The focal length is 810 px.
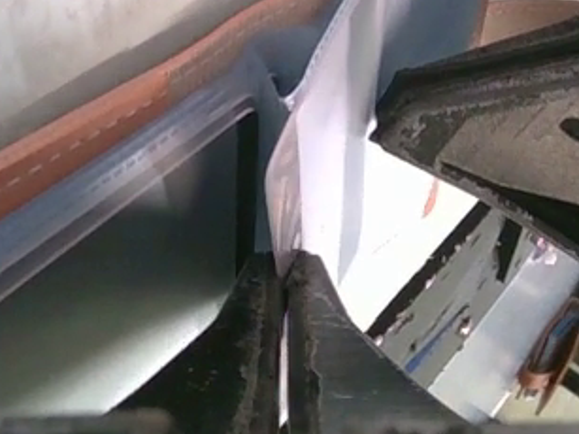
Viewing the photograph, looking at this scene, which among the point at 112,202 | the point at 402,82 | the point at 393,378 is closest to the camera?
the point at 393,378

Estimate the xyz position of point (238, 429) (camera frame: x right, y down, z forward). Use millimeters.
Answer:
(-5, 19, 74)

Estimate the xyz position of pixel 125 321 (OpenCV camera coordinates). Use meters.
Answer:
(-0.027, 0.017, 0.136)

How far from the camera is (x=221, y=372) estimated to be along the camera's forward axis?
0.296 ft

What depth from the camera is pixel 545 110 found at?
158 mm

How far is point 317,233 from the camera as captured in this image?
17.9 centimetres

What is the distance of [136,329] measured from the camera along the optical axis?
140mm

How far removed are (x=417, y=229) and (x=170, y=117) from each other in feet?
0.52

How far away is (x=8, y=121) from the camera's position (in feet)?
0.32

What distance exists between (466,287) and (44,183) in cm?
28.3

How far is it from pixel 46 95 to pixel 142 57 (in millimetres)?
16

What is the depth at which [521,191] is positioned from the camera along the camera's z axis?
17.3 centimetres

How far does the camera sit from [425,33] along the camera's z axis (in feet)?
0.56

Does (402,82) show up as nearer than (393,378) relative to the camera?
No

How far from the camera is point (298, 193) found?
0.511 feet

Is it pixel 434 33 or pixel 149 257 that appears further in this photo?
pixel 434 33

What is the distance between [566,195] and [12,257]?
0.12 metres

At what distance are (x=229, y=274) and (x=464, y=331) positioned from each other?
248 mm

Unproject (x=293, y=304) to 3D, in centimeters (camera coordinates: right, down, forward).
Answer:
(0.1, 1.3, 11.8)

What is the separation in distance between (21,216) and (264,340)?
35 millimetres

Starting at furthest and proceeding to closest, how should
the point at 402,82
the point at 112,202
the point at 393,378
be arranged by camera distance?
the point at 402,82, the point at 112,202, the point at 393,378

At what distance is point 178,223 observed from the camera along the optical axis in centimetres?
13.4

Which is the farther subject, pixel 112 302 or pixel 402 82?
pixel 402 82
